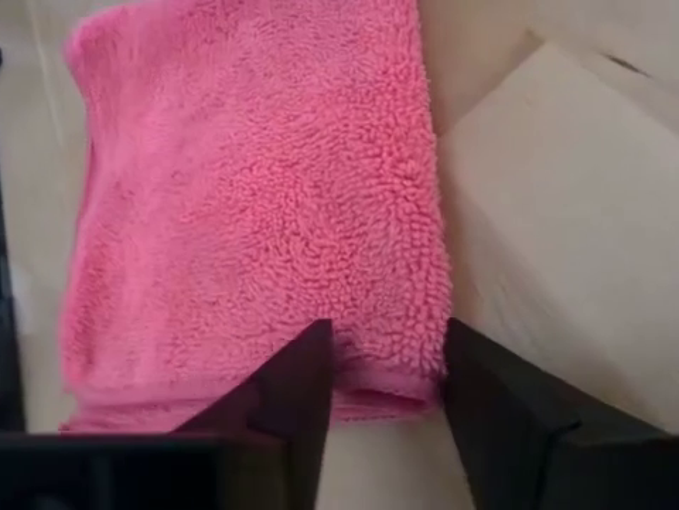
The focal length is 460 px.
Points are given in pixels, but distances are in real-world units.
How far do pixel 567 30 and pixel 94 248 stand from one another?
0.175m

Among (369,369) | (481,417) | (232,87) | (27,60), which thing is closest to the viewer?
(481,417)

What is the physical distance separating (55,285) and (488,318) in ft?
0.644

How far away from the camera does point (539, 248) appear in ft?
0.329

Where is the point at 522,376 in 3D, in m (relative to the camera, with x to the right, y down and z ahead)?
(0.030, 0.020, 0.075)

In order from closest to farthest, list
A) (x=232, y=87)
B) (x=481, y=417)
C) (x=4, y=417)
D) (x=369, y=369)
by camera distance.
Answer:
(x=481, y=417) → (x=369, y=369) → (x=232, y=87) → (x=4, y=417)

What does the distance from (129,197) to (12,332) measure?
4.10 inches

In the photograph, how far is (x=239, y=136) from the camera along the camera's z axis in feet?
0.503

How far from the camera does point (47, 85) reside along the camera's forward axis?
0.913 feet

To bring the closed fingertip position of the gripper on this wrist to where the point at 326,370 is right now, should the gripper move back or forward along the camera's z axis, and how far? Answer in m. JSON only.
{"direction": "back", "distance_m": 0.022}

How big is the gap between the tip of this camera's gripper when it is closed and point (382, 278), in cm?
1.4

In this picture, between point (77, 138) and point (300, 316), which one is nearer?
point (300, 316)

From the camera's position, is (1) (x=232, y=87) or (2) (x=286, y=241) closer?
(2) (x=286, y=241)

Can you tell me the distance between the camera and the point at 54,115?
261 mm

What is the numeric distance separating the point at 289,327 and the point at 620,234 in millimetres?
82

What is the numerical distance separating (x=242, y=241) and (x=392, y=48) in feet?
0.232

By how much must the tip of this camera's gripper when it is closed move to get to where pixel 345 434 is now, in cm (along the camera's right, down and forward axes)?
(-1.2, 2.6, 0.6)

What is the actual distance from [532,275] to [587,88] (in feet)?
0.149

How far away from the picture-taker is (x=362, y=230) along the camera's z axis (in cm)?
11.9

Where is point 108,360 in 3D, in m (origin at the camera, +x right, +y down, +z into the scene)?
(-0.081, 0.037, 0.161)

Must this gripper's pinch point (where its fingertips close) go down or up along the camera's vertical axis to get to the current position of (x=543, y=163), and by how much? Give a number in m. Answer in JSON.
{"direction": "up", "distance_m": 0.040}

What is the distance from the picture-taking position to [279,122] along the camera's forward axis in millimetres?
146

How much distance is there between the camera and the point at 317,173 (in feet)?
0.433

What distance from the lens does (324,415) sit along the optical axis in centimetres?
8.8

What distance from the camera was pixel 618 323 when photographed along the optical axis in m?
0.088

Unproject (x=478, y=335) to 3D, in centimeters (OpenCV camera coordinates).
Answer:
(2.9, 1.7, 9.4)
